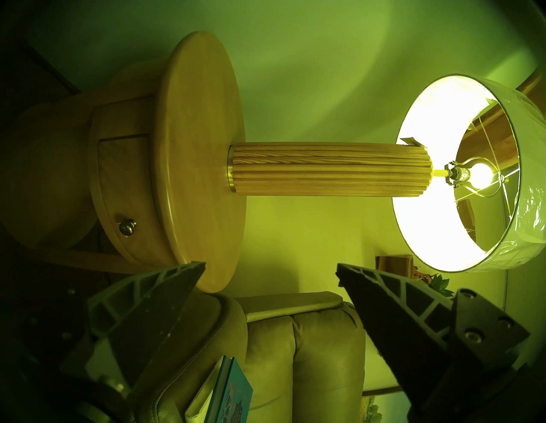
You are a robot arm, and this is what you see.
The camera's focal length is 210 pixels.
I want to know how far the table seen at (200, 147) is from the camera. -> The table seen at (200, 147) sits about 0.281 metres away.
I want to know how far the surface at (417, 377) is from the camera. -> The surface at (417, 377) sits about 0.051 metres away.
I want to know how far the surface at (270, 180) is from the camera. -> The surface at (270, 180) sits about 0.424 metres away.
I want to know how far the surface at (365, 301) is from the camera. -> The surface at (365, 301) sits about 0.080 metres away.
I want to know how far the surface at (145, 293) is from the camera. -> The surface at (145, 293) sits about 0.076 metres away.
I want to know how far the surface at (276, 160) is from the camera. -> The surface at (276, 160) sits about 0.414 metres away.
